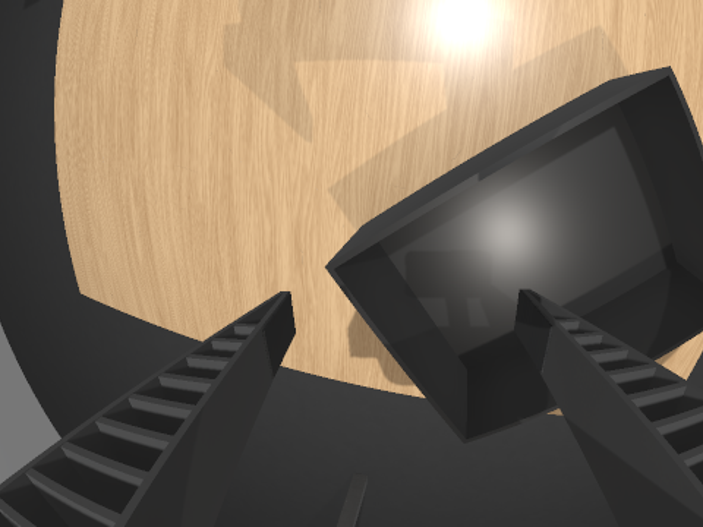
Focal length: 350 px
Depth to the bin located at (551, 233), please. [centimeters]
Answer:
23.5 cm
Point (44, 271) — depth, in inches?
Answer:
65.3 in
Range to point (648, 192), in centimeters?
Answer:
19.7 cm
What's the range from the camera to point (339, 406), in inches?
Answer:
49.4 in
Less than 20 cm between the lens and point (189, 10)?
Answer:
No
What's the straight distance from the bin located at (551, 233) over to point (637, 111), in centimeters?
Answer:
11.4 cm
